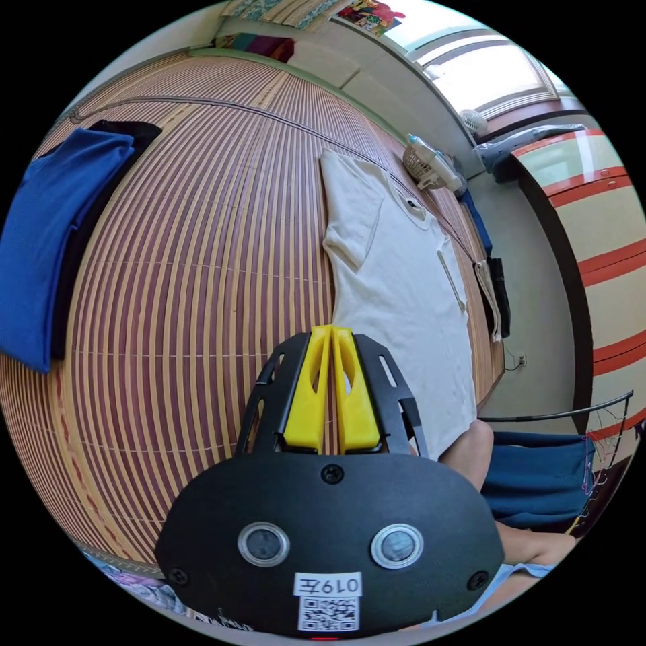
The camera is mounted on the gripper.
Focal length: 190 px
which farther the point at 426,201 vs the point at 194,328	the point at 426,201
the point at 217,261/the point at 279,219 farther from lens	the point at 279,219
the point at 279,219 / the point at 194,328 distance	19 cm
sensor-to-point at 206,202 distance	19 cm
the point at 467,255 camera range	97 cm
